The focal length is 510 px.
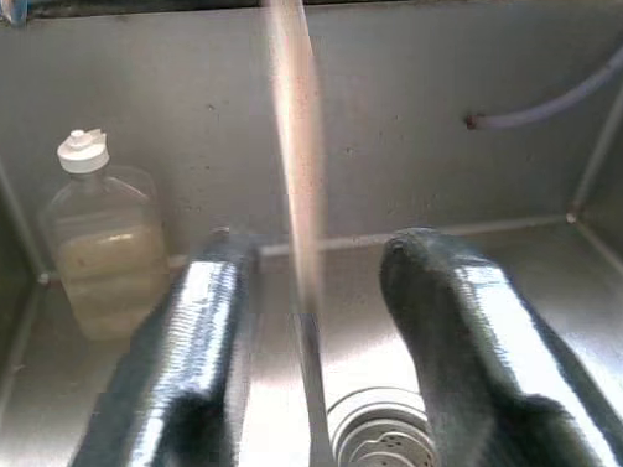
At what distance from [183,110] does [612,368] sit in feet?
1.262

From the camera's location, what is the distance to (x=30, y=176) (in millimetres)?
368

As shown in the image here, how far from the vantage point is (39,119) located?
13.60 inches

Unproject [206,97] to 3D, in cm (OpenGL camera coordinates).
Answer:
(-7.9, 10.2, -36.3)

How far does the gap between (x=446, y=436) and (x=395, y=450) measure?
293mm

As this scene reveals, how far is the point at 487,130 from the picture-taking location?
43.3 cm

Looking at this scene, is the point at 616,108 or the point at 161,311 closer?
the point at 161,311

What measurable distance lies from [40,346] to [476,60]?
410 millimetres

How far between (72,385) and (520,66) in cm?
42.9

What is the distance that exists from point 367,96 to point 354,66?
0.027 meters

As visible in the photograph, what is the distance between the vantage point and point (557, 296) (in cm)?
44.8

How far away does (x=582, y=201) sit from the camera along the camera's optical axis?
500 mm

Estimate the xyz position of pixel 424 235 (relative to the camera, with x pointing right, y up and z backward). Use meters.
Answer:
(0.020, 0.000, -0.091)

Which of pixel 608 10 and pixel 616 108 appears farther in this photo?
pixel 616 108

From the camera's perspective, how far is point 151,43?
331 mm

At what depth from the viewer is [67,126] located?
354 mm

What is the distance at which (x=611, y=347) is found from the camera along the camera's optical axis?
409 mm

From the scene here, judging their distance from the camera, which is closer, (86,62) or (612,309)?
(86,62)

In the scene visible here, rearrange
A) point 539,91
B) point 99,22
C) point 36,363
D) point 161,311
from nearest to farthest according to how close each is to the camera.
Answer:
point 161,311 < point 99,22 < point 36,363 < point 539,91

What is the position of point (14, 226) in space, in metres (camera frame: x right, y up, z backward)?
(-0.234, 0.006, -0.378)

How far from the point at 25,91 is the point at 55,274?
160mm

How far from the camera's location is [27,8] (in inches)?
11.96

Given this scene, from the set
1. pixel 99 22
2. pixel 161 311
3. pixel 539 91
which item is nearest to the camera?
pixel 161 311
